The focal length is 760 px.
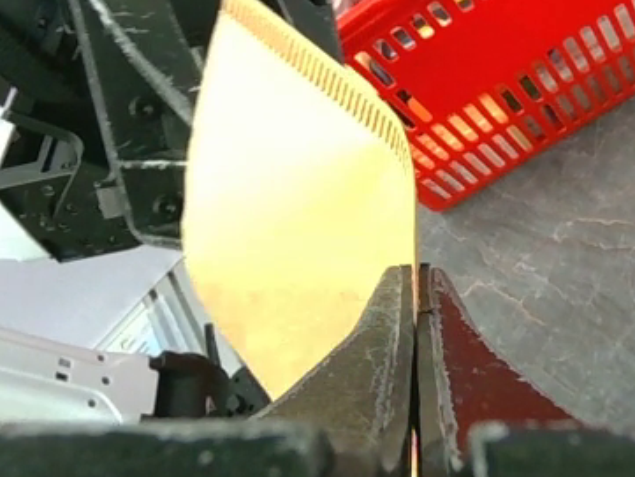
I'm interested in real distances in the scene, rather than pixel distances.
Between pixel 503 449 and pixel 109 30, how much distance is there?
19.4cm

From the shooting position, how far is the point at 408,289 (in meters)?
0.13

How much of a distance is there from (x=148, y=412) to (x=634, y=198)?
399 mm

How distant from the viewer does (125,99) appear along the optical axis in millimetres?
223

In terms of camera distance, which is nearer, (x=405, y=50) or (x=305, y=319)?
(x=305, y=319)

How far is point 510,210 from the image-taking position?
0.65 meters

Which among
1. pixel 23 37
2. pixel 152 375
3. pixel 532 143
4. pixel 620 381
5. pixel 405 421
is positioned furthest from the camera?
pixel 532 143

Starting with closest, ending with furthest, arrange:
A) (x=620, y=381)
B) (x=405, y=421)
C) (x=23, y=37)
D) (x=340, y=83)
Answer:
(x=405, y=421)
(x=340, y=83)
(x=23, y=37)
(x=620, y=381)

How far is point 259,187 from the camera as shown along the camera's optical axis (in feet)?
0.52

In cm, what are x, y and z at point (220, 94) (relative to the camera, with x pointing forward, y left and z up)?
(16.4, 2.0, 3.1)

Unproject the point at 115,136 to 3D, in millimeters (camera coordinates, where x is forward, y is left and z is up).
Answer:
(225, 57, 29)

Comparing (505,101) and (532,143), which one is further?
(532,143)

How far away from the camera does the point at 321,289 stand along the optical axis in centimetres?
15.6

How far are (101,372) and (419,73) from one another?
311 mm

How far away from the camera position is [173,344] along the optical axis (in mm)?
845

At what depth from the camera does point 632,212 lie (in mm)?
567

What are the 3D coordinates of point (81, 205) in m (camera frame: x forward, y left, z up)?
(0.356, 0.103, 0.016)

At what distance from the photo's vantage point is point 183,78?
0.20 meters

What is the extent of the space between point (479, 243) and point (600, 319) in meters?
0.14

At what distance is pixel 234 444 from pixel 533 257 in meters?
0.60

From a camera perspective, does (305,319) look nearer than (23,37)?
Yes

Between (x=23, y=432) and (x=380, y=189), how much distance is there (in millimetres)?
117

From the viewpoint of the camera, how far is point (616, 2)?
1.719 feet
